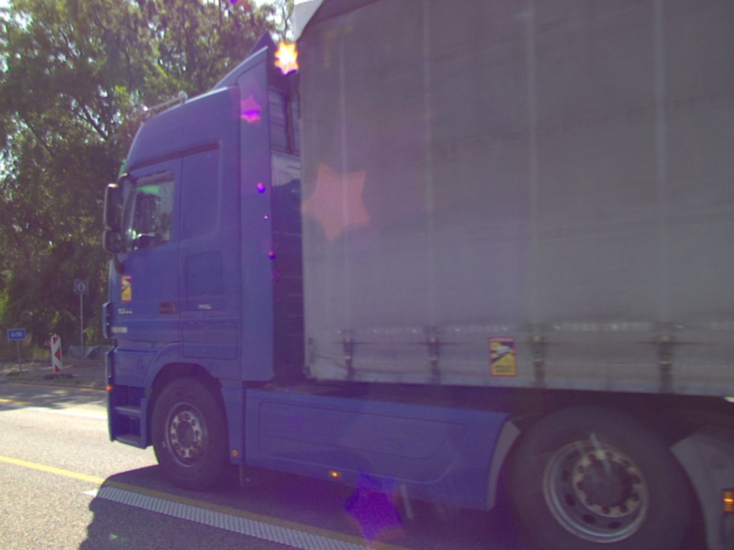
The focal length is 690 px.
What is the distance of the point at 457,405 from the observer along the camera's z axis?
4612 mm

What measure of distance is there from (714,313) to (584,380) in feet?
2.45

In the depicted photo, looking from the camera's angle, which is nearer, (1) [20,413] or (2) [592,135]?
(2) [592,135]

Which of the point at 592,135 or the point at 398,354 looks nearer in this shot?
the point at 592,135

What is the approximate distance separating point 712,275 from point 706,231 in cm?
22

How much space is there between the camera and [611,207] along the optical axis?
13.6ft

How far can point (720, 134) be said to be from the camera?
3887 millimetres

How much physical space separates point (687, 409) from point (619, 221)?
1377 mm

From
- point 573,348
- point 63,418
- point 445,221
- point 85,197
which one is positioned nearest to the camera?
point 573,348

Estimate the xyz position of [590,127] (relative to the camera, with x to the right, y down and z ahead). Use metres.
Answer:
(1.26, -0.82, 4.23)

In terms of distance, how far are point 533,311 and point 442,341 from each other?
74 centimetres

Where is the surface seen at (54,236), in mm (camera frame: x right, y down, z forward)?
(-16090, -1976, 33867)

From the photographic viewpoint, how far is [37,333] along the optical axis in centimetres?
3398

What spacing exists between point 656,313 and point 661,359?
245 millimetres

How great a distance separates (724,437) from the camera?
386 centimetres

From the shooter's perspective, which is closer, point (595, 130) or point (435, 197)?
point (595, 130)

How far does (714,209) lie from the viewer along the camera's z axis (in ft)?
12.7

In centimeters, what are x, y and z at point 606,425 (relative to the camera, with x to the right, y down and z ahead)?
(135, 85, 411)

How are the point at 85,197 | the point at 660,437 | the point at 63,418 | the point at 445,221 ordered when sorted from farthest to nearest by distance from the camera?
the point at 85,197 > the point at 63,418 > the point at 445,221 > the point at 660,437

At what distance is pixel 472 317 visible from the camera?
219 inches

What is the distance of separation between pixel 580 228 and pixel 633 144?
0.50 meters

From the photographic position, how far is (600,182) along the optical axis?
4168 mm

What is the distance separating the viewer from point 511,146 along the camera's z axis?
14.6ft
